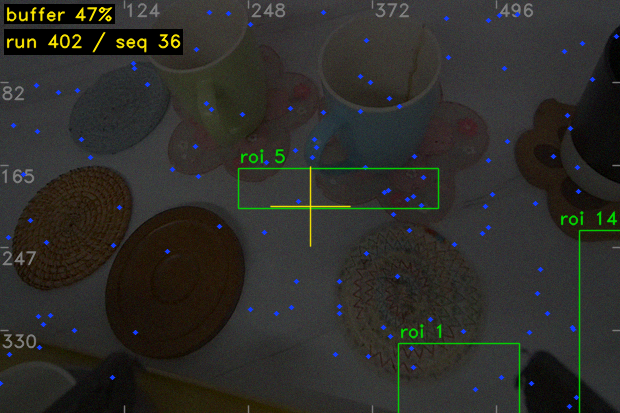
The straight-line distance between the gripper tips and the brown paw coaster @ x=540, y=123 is 12.5in.
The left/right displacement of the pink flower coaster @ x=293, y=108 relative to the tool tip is 1.0in left.
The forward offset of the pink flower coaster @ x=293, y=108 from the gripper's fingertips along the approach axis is 11.8in.
